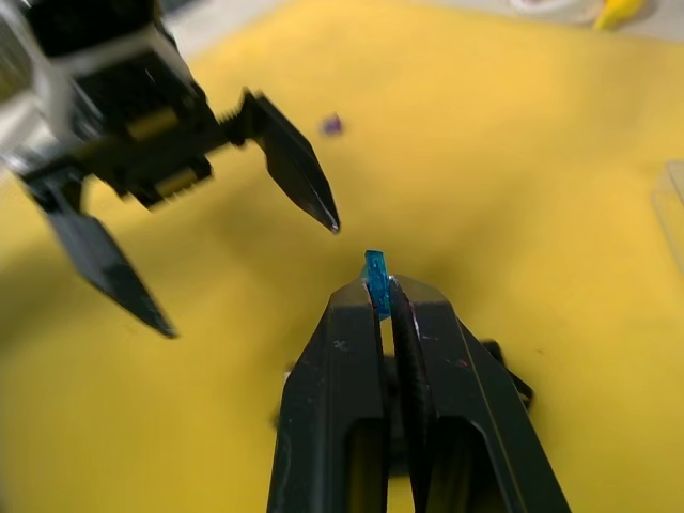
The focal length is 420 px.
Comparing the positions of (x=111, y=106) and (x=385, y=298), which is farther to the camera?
(x=111, y=106)

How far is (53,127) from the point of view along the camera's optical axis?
15.8cm

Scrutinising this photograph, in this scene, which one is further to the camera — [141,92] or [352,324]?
[141,92]

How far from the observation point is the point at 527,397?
6.66 inches

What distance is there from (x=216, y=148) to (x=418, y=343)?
0.155 meters

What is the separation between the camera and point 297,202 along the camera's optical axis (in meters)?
0.187

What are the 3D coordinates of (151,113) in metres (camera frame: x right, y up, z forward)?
(-0.074, 0.053, 0.160)

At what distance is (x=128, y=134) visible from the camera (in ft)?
0.524

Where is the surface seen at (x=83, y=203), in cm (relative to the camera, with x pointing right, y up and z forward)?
(-9.8, 1.8, 15.7)

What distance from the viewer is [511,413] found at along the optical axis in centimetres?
6.1

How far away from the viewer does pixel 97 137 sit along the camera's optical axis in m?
0.156

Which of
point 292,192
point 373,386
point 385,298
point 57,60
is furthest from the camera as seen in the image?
point 292,192

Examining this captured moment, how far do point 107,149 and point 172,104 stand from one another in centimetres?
3.0

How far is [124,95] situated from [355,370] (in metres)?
0.143

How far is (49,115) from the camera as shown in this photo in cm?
15.7

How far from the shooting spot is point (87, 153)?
156mm

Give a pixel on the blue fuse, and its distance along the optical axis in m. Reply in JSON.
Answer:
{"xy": [375, 266], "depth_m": 0.105}
